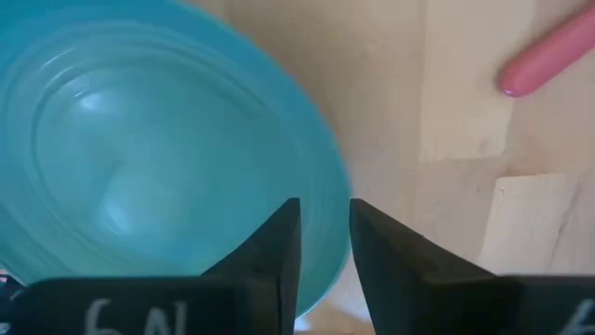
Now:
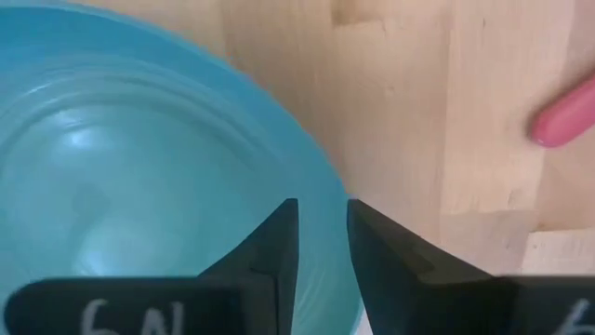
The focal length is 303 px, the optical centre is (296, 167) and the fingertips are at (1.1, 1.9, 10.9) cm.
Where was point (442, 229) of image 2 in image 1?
[420, 175]
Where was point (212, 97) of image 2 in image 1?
[213, 53]
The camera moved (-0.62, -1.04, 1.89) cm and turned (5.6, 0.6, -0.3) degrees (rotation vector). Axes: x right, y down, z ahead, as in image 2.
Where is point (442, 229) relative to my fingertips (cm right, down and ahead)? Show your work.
In image 1: (420, 175)
Lens distortion: small
With the camera's turn undone = (420, 175) rotated by (-5.6, -0.6, 0.3) degrees = (417, 205)
Disparity in x = 417 − 442 = -25 px
Pixels from centre = 417 − 296 = 121 px
Depth = (focal length × move right − pixels from centre × move ahead) / disparity = (303 × (-0.62) − 121 × 1.89) / (-25) = (-187.86 − 228.69) / (-25) = -416.55 / (-25) = 16.7 cm
Right of the camera = (x − centre x) × depth / focal length = (442 − 296) × 16.7 / 303 = 8.0 cm
Down from the camera = (y − centre y) × depth / focal length = (229 − 167) × 16.7 / 303 = 3.4 cm
Offset = (right, down, depth) − fingertips = (8.0, 3.4, 16.7) − (1.1, 1.9, 10.9) = (6.9, 1.5, 5.8) cm
Between the fingers? no
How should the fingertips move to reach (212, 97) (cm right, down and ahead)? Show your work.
In image 1: (213, 53)
Lens distortion: small
With the camera's turn undone = (213, 53) rotated by (-5.6, -0.6, 0.3) degrees = (213, 85)
Disparity in y = 85 − 97 = -12 px
Pixels from centre = 85 − 167 = -82 px
Depth = (focal length × move down − pixels from centre × move ahead) / disparity = (303 × (-1.04) − (-82) × 1.89) / (-12) = (-315.12 − (-154.98)) / (-12) = -160.14 / (-12) = 13.3 cm
Right of the camera = (x − centre x) × depth / focal length = (212 − 296) × 13.3 / 303 = -3.7 cm
Down from the camera = (y − centre y) × depth / focal length = (97 − 167) × 13.3 / 303 = -3.1 cm
Offset = (right, down, depth) − fingertips = (-3.7, -3.1, 13.3) − (1.1, 1.9, 10.9) = (-4.8, -5.0, 2.4) cm
Between the fingers? no
